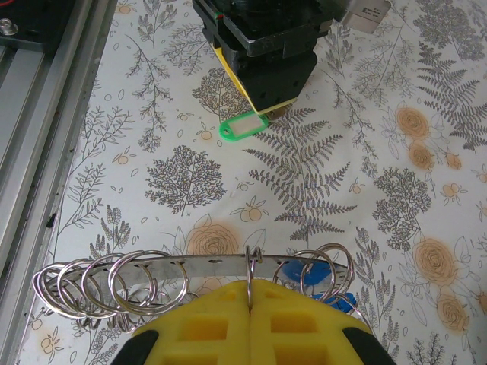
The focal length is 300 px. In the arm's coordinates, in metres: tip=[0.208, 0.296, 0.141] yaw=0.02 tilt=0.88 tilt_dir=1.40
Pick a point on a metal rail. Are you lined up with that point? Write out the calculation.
Metal rail: at (38, 114)
Spot straight below the gripper: (205, 306)
Offset right in the picture ≈ -0.142 m
Offset up in the picture ≈ 0.144 m
Picture right, in the arm's axes = (cos(yaw), sin(yaw)) = (cos(0.02), sin(0.02)) = (1.000, 0.020)
Picture up, in the arm's axes = (-sin(yaw), cos(yaw)) = (-0.020, 1.000)
Move = offset right × picture right + offset up × picture up = -0.142 × (1.000, 0.020) + 0.144 × (-0.020, 1.000) = (-0.145, 0.141) m
Target = tip + move = (0.208, 0.296) + (-0.145, 0.141) = (0.063, 0.437) m
Length of the move = √((-0.145)² + 0.141²) = 0.202 m
Lined up (within 0.02 m)? 0.202 ≥ 0.02, so no
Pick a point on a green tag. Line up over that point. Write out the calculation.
Green tag: at (242, 127)
Spot straight below the gripper: (205, 306)
Offset right in the picture ≈ 0.026 m
Offset up in the picture ≈ 0.150 m
Picture right, in the arm's axes = (cos(yaw), sin(yaw)) = (cos(0.02), sin(0.02)) = (1.000, 0.020)
Picture up, in the arm's axes = (-sin(yaw), cos(yaw)) = (-0.020, 1.000)
Move = offset right × picture right + offset up × picture up = 0.026 × (1.000, 0.020) + 0.150 × (-0.020, 1.000) = (0.023, 0.151) m
Target = tip + move = (0.208, 0.296) + (0.023, 0.151) = (0.231, 0.447) m
Length of the move = √(0.023² + 0.151²) = 0.153 m
Lined up before the move (within 0.02 m)? 0.153 ≥ 0.02, so no
